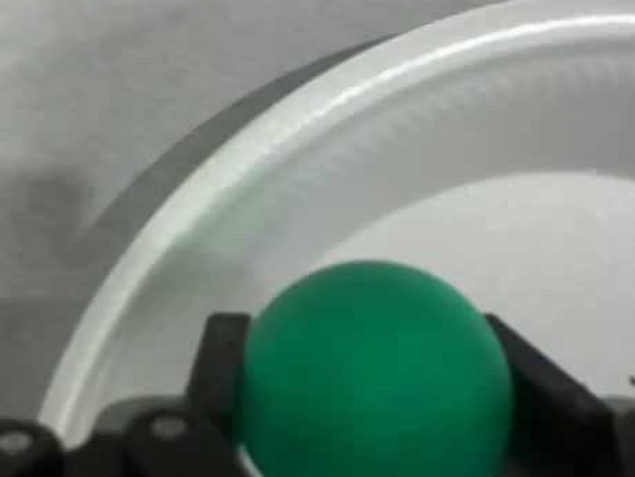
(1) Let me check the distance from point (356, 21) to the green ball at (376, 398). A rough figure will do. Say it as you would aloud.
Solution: Three inches.
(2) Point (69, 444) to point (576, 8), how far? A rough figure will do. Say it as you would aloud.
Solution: Five inches.
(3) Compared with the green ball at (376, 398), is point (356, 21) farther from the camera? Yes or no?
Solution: Yes.
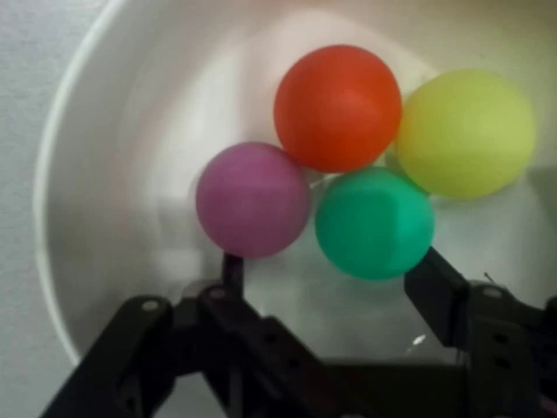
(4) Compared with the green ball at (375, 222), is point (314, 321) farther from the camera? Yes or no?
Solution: Yes.
